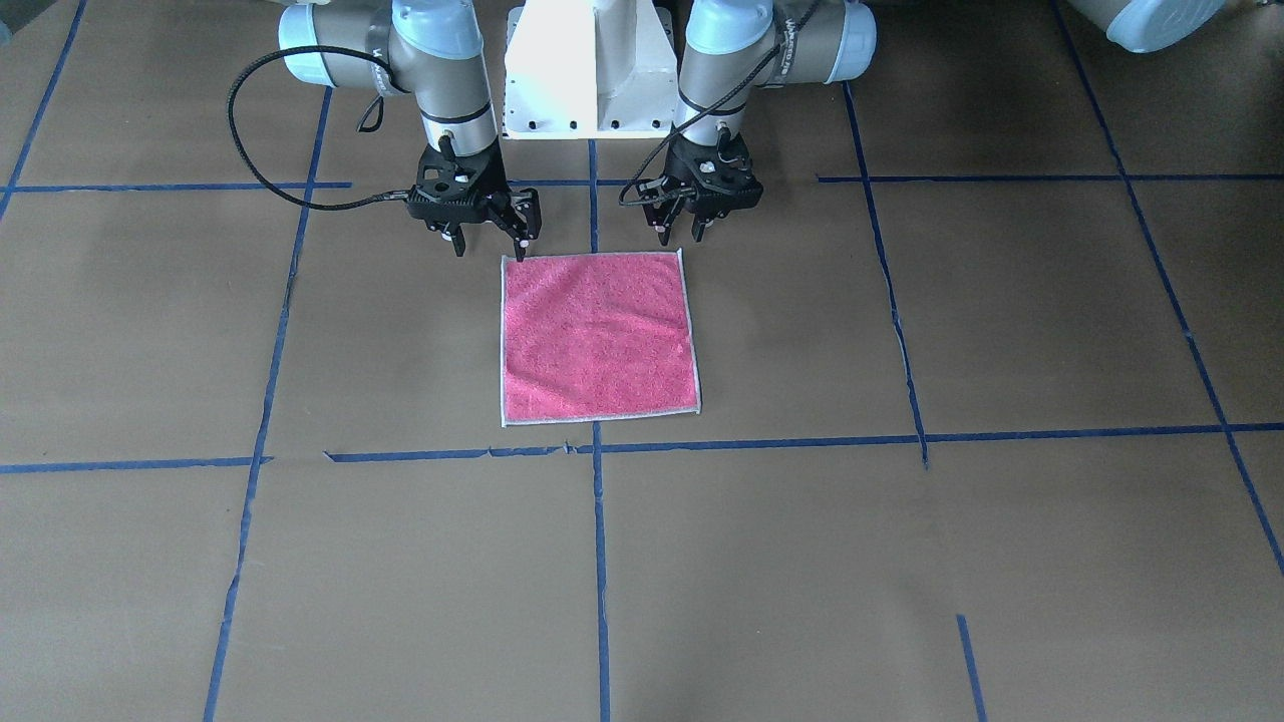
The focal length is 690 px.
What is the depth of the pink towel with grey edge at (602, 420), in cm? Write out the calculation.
Real span ~ 23.5 cm
Endpoints: (507, 428), (698, 413)
Apparent span = sqrt((698 - 507)**2 + (428 - 413)**2) = 192 px
Distance = focal length * real span / apparent span = 690 * 23.5 / 192 = 84.5 cm
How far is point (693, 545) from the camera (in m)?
0.793
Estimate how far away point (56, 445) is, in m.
0.811
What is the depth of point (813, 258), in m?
0.963
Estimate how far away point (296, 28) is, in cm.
66.3
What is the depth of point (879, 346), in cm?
91.1
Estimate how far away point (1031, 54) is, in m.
1.140
